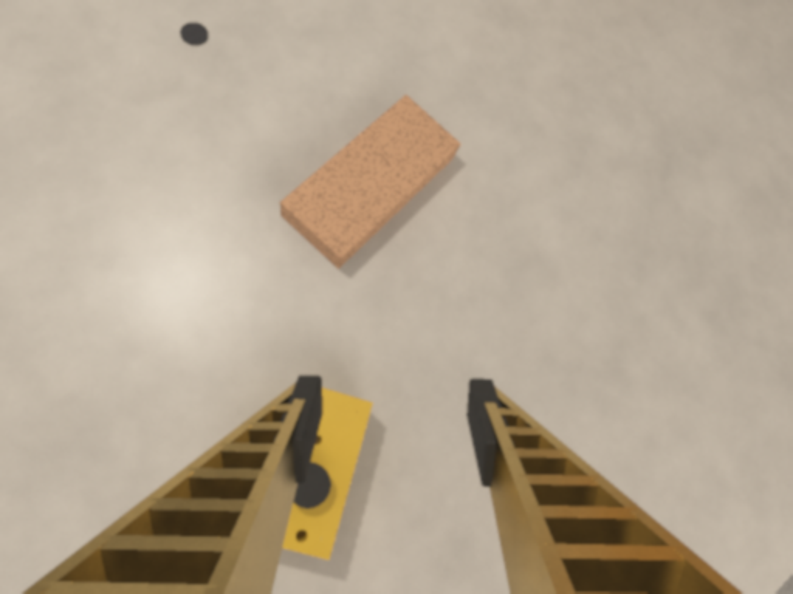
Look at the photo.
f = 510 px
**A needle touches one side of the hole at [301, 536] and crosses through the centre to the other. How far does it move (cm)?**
0.7

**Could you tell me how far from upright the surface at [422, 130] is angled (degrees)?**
90

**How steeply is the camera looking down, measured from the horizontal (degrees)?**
70

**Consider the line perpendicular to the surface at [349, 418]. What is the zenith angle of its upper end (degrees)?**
0

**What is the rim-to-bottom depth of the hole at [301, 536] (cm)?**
1.3

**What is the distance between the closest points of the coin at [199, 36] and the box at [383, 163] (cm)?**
14.8

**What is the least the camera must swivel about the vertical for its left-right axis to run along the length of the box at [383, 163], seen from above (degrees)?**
48

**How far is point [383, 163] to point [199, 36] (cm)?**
18.6

